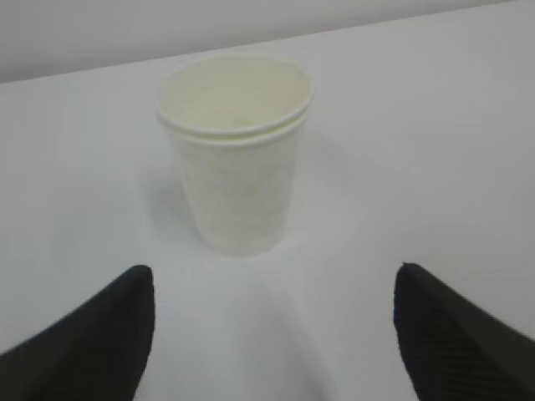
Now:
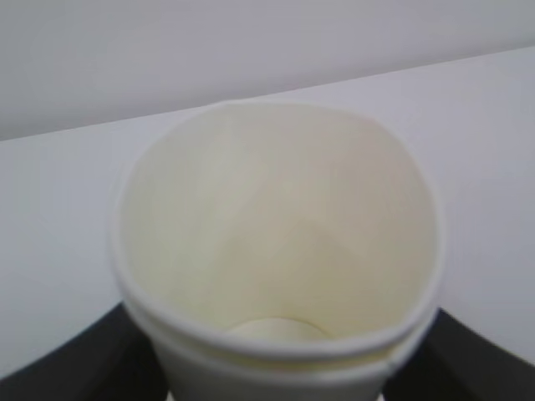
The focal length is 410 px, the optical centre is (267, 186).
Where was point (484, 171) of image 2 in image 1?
[403, 108]
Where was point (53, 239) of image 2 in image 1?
[108, 145]
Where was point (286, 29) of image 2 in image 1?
out of view
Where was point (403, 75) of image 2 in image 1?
[366, 33]
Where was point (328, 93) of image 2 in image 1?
[303, 47]
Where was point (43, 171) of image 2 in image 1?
[92, 102]
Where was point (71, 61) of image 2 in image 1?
[104, 19]
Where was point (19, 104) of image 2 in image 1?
[66, 52]
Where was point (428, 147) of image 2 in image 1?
[369, 91]
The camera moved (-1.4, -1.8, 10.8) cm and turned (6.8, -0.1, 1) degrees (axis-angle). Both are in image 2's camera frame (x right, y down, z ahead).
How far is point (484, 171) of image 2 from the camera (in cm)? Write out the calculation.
Match in image 1: (403, 108)
Lens distortion: small
Without the rotation = (403, 108) rotated by (-6.8, 0.1, -1) degrees = (401, 155)
Shift in x = 401 - 484 = -83 px
Pixels from centre = 401 - 267 = 134 px
Depth = (focal length * move right - pixels from centre * move ahead) / shift = (410 * (-1.4) - 134 * 10.8) / (-83) = (-574 - 1447.2) / (-83) = -2021.2 / (-83) = 24.4 cm
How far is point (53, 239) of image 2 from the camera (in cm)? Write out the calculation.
Match in image 1: (108, 145)
Lens distortion: small
Without the rotation = (108, 145) rotated by (-6.8, 0.1, -1) degrees = (109, 197)
Shift in x = 109 - 53 = 56 px
Pixels from centre = 109 - 267 = -158 px
Depth = (focal length * move right - pixels from centre * move ahead) / shift = (410 * (-1.4) - (-158) * 10.8) / 56 = (-574 - (-1706.4)) / 56 = 1132.4 / 56 = 20.2 cm
